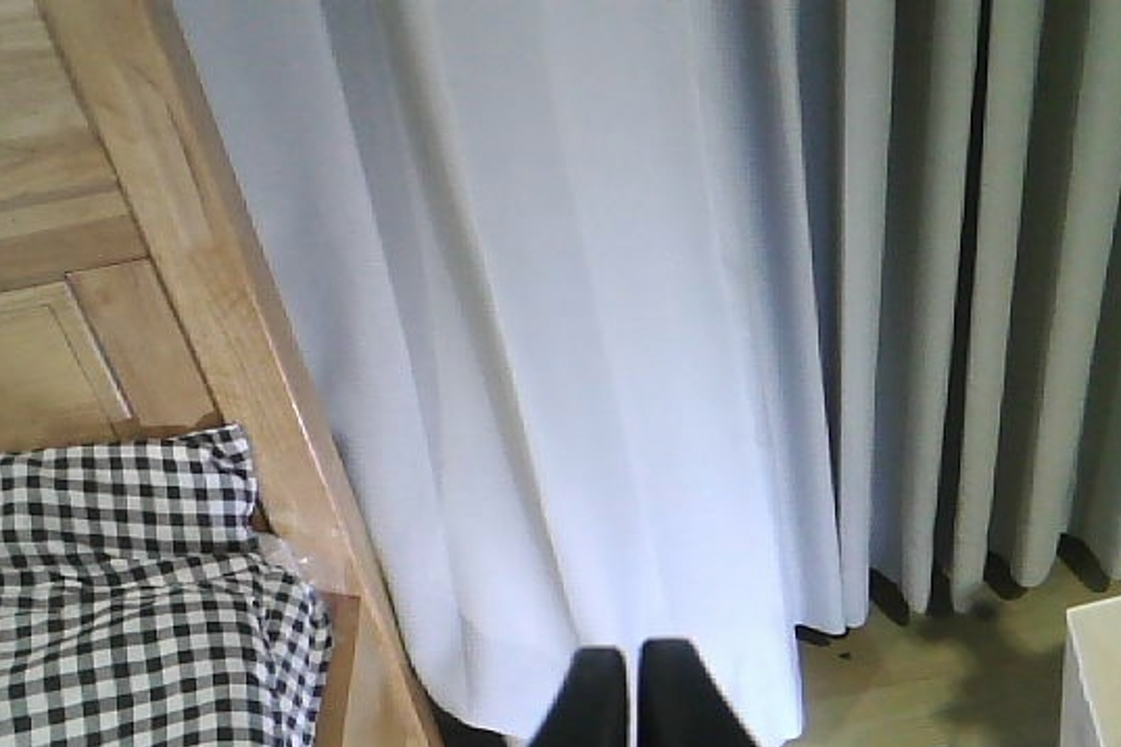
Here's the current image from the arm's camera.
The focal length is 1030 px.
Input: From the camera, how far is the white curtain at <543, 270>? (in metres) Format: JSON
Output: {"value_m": 0.906}
